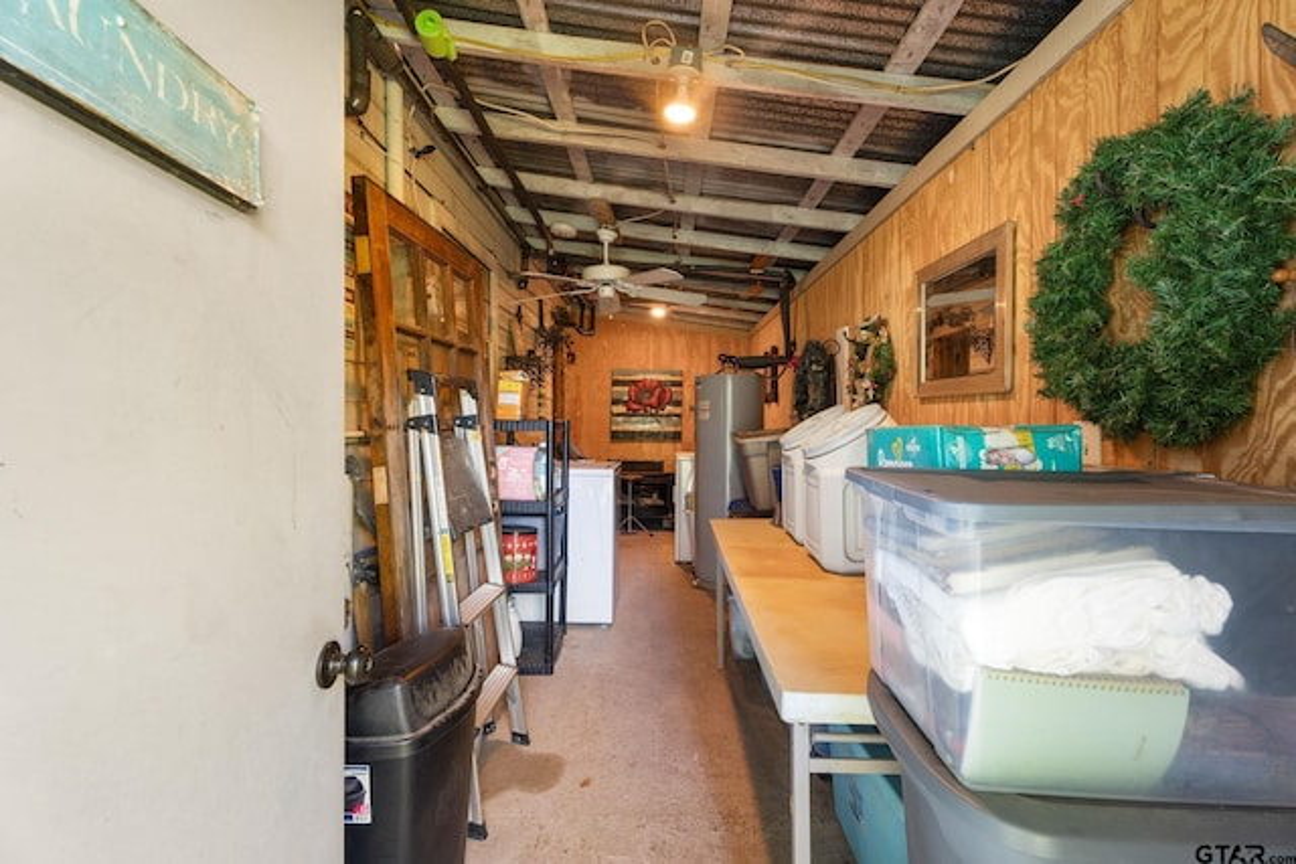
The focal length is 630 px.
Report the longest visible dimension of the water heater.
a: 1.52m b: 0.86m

a

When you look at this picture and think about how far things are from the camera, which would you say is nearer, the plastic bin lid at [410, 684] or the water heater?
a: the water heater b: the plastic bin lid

b

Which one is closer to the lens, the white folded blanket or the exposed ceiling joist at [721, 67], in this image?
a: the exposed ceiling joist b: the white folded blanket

b

